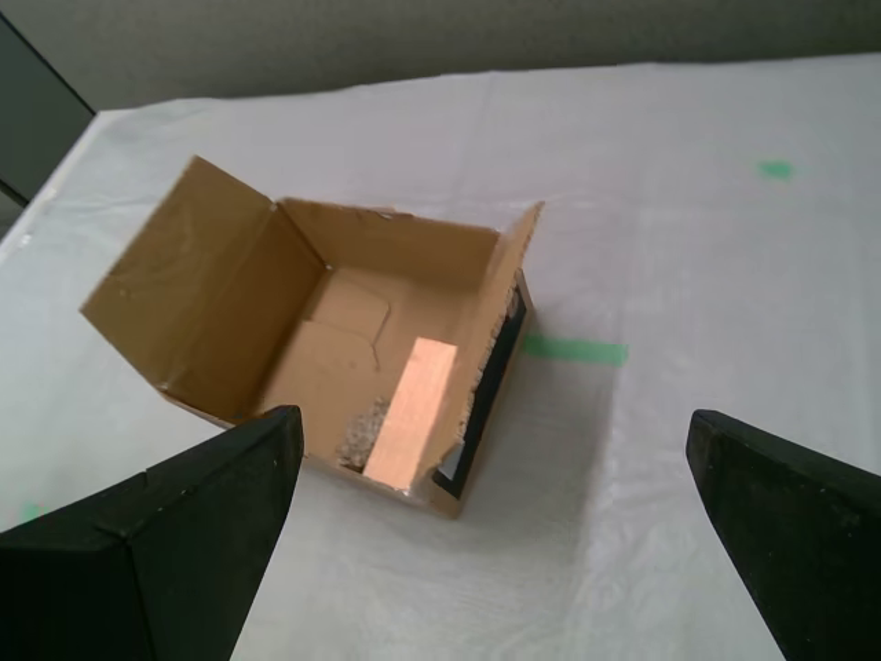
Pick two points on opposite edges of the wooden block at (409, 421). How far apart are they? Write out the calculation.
Actual size ≈ 11.8 cm
Edge pixels: (386, 483), (440, 342)
Size in pixels = √((440 - 386)² + (483 - 342)²) = 151 px
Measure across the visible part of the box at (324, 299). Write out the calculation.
Actual size ≈ 30.3 cm
Edge pixels: (140, 233), (508, 365)
Size in pixels = √((508 - 140)² + (365 - 233)²) = 391 px
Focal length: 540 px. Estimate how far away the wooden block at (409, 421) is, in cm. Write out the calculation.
Depth = focal length × actual size / size in pixels = 540 × 11.8 / 151 = 42.2 cm
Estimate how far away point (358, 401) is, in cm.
48.1
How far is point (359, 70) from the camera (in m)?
0.832
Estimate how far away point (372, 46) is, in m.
0.789
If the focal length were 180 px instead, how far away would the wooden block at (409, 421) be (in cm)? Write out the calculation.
Depth = focal length × actual size / size in pixels = 180 × 11.8 / 151 = 14.1 cm
